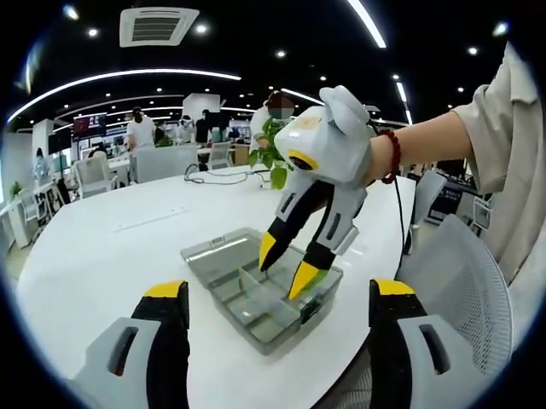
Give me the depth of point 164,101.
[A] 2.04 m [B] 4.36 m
[B] 4.36 m
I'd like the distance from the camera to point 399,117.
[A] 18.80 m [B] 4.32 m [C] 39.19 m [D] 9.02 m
[B] 4.32 m
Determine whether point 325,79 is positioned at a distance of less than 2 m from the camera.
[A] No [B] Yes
[A] No
